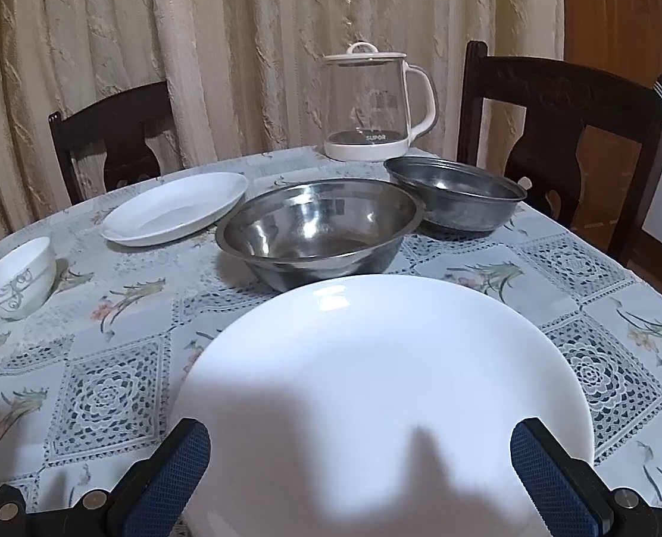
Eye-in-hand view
- the spot at pixel (131, 235) or the spot at pixel (487, 121) in front: spot at pixel (131, 235)
- the spot at pixel (420, 330) or the spot at pixel (537, 51) in front: spot at pixel (420, 330)
- the spot at pixel (361, 158) or the spot at pixel (359, 250) in front: spot at pixel (359, 250)
- range to the spot at pixel (266, 421) (cm): 18.1
